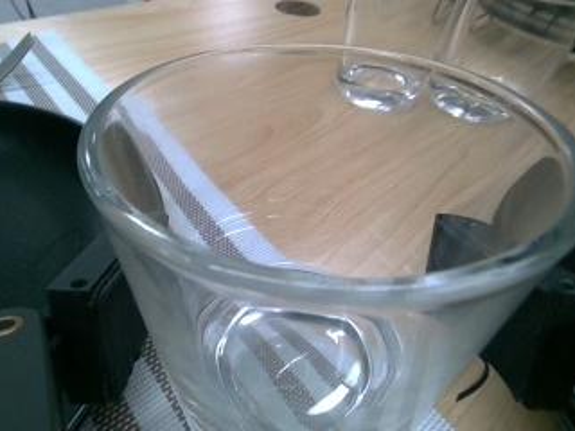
1. Is the point at 67,58 in excess of 30 inches from the lens?
no
2. Estimate, in the real 3D scene, the distance from the point at 135,29 to the point at 67,58. I need it in inches.
2.9 inches
3. the point at 360,31 vs the point at 49,255, which is further away
the point at 360,31
4. Does the point at 266,31 or the point at 58,131 sit farther from the camera?
the point at 266,31
5. How far is the point at 354,230 located from the point at 266,31 in inches?
9.8 inches
6. So how far away from us is the point at 135,29 in this picture in inches?
13.1 inches
7. Depth to the point at 354,230, please. I need it in inches.
7.6 inches
